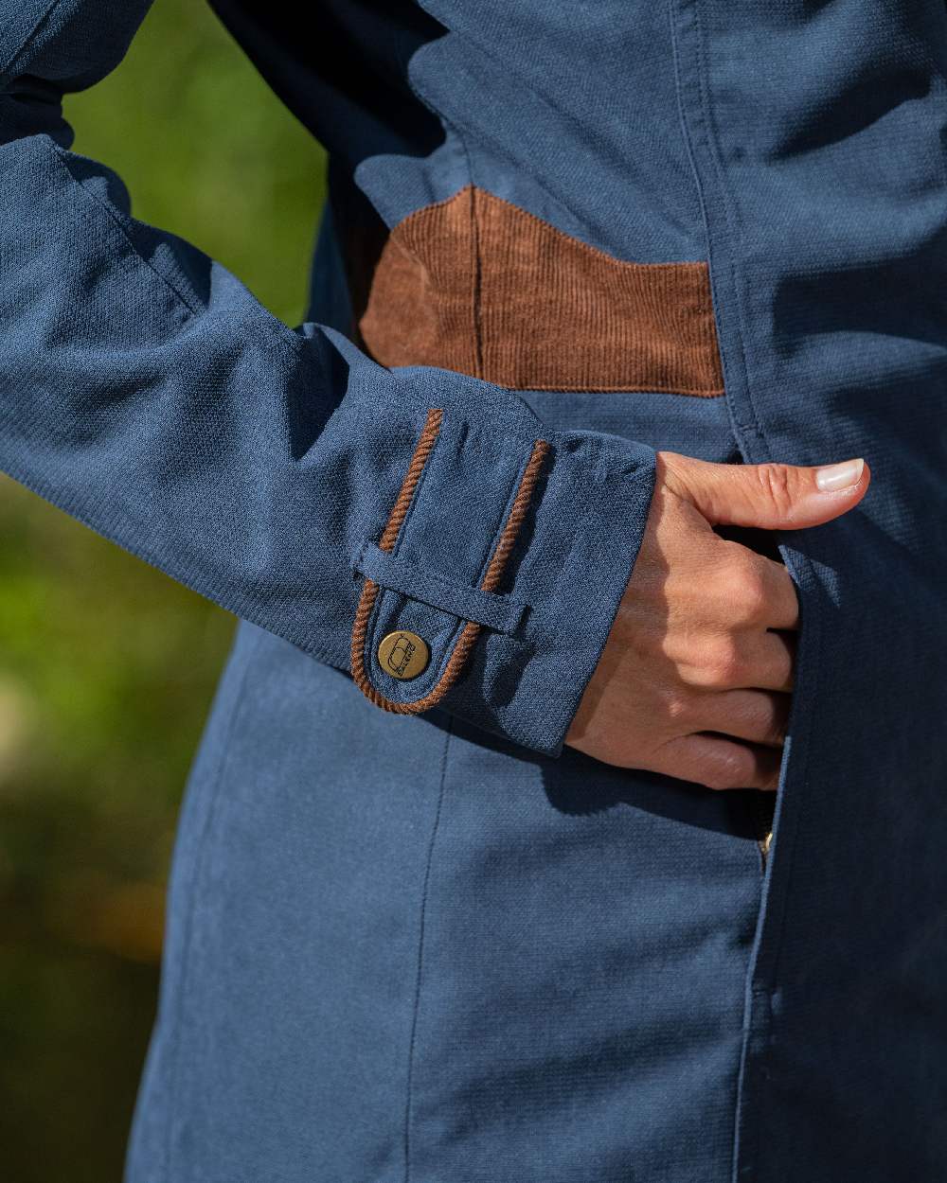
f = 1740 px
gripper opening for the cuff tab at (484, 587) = 3.6 centimetres
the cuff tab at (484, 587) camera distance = 48.5 centimetres
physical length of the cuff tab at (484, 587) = 8.6 centimetres
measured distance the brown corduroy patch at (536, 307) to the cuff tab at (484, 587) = 9.5 centimetres
